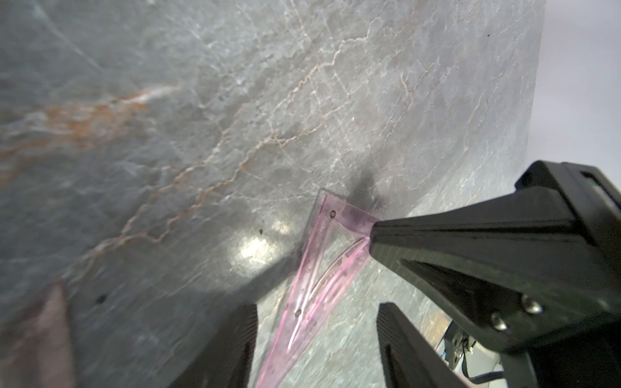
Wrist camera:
Q1. What's the range from the camera to point [559, 35]? A rough figure will do.
A1. 32 centimetres

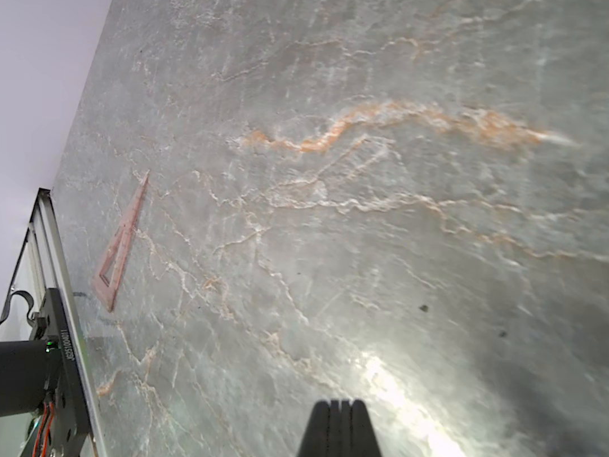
Q2. What's the range from the camera to point [133, 320]? A rough figure will do.
A2. 30 centimetres

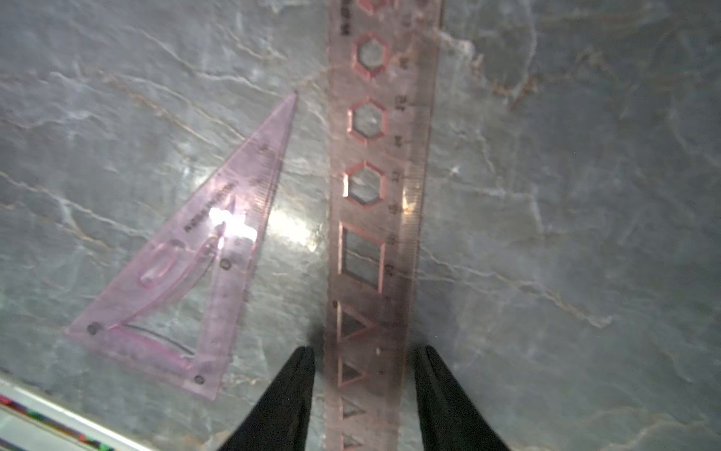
Q3. What's the range from the camera to point [189, 432]? A rough figure will do.
A3. 12 centimetres

